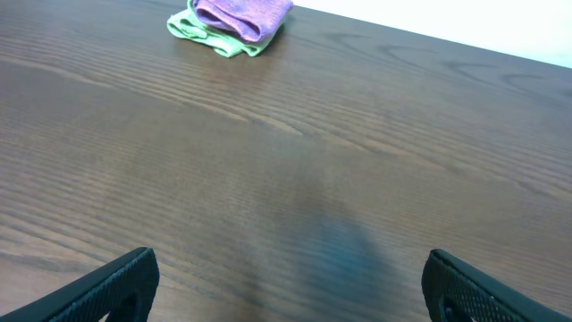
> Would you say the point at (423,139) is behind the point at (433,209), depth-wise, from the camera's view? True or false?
true
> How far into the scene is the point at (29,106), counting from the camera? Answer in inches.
The camera is 11.4 in from the point at (29,106).
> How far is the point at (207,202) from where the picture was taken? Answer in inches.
About 9.7 in from the camera.
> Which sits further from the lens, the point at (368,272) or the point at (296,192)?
The more distant is the point at (296,192).
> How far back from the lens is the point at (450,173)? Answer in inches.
It's roughly 12.1 in from the lens.
